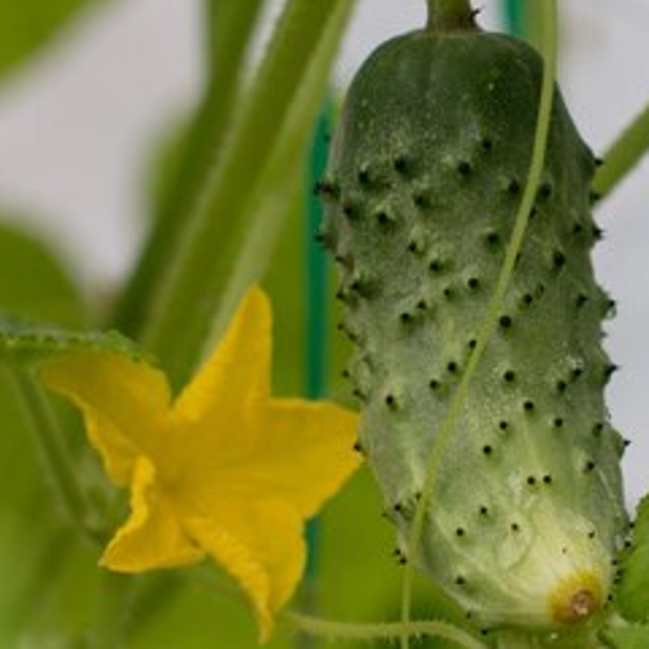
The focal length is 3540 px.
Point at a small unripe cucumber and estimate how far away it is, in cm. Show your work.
Position in the image: (434, 317)
Edge pixels: (423, 36), (531, 626)
Size in the image = √((531 − 423)² + (626 − 36)²) = 600 px
Real size ≈ 8.4 cm
Distance from the camera = focal length × real size / size in the image = 3540 × 8.4 / 600 = 49.6 cm
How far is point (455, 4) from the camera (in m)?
0.51
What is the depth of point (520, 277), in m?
0.49
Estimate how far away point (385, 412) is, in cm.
49.5
